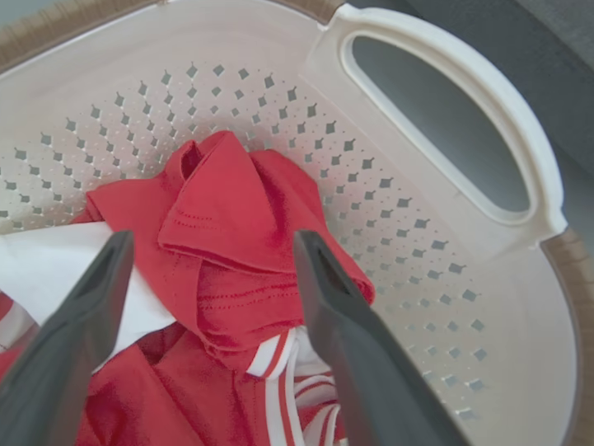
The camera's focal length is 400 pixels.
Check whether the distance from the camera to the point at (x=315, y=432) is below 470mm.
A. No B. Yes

B.

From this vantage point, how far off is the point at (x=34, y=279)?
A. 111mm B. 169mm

B.

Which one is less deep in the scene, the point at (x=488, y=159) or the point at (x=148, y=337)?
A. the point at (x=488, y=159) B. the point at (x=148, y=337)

B.

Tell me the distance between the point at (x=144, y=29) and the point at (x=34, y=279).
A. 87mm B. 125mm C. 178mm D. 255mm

B.

